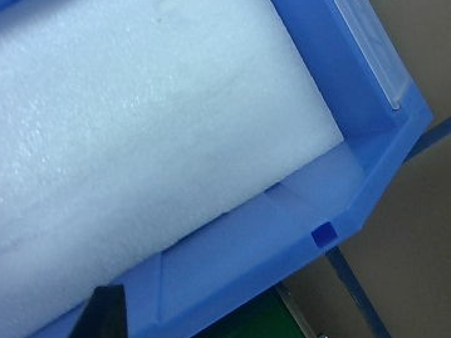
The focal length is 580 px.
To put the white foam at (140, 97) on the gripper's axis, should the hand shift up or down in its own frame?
Up.
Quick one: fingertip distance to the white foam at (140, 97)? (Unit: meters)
0.215 m.
